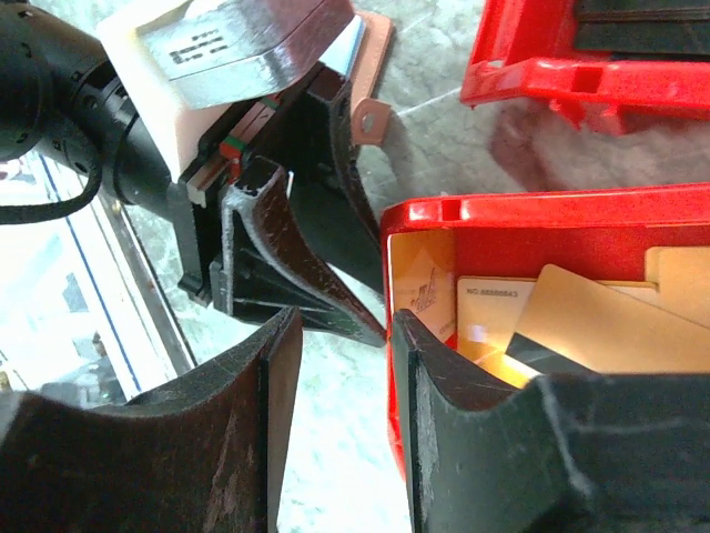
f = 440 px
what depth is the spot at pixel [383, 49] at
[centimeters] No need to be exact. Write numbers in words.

Twenty-three centimetres

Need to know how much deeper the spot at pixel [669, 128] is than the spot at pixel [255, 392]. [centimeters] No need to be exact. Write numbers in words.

Eight centimetres

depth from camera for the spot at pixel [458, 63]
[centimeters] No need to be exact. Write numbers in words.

Twenty-two centimetres

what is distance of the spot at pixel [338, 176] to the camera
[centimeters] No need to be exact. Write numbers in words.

Nineteen centimetres

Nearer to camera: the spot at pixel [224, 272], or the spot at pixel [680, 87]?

The spot at pixel [680, 87]

